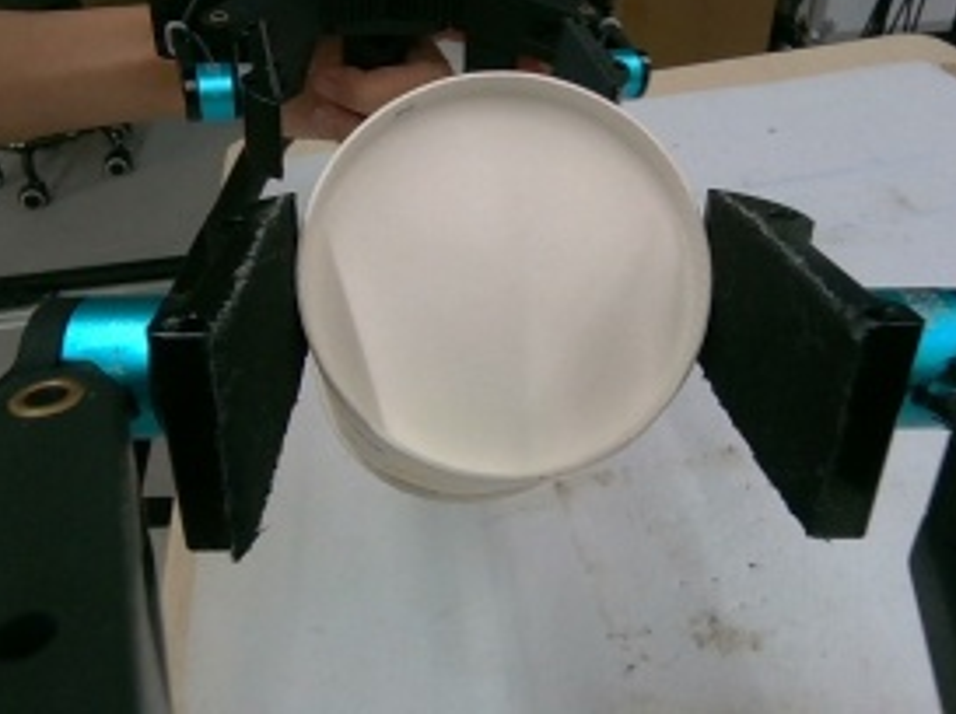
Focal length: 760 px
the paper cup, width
5.2 centimetres
